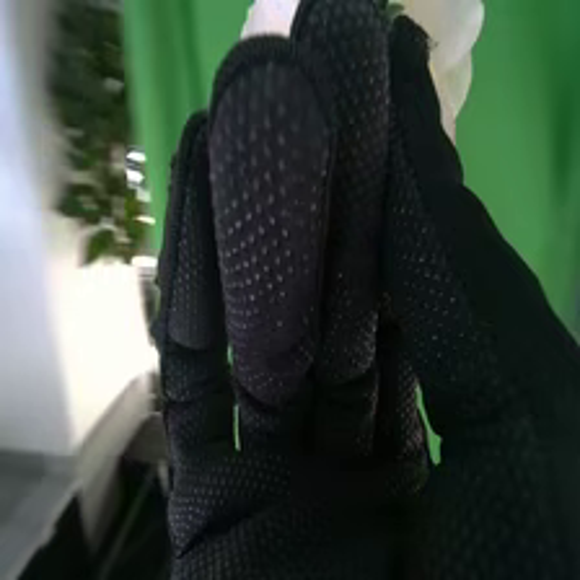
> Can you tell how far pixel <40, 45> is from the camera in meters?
Approximately 2.28 m.
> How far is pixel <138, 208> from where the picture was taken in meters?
Approximately 2.67 m.
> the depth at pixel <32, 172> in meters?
Approximately 2.28 m.
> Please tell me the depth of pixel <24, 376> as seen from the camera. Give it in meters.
Approximately 2.58 m.
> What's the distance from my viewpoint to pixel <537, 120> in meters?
Approximately 0.98 m.
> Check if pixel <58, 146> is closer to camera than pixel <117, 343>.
Yep.
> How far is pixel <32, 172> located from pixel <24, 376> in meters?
Approximately 1.06 m.
